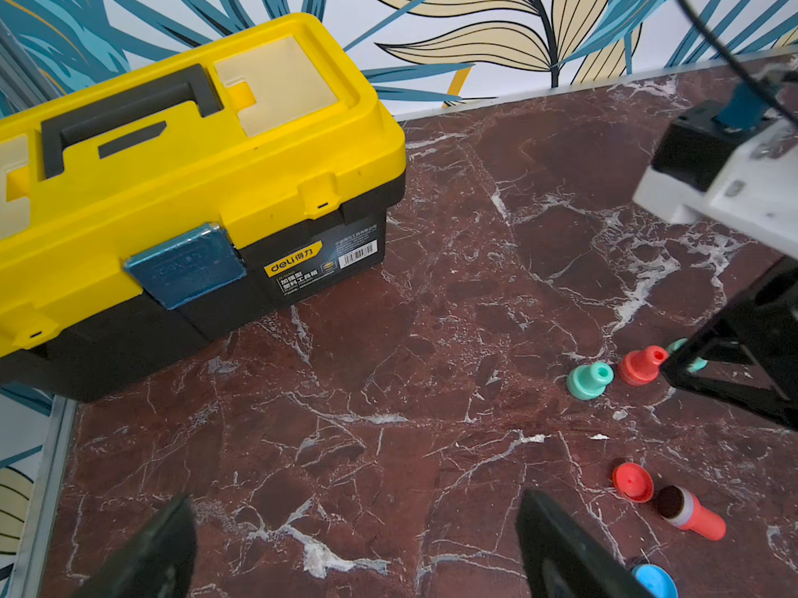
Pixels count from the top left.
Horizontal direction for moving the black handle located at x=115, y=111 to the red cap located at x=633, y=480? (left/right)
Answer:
Right
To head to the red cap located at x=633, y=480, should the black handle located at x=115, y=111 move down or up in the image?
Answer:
Down
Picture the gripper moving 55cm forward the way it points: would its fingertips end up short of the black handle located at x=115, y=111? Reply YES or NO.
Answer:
NO
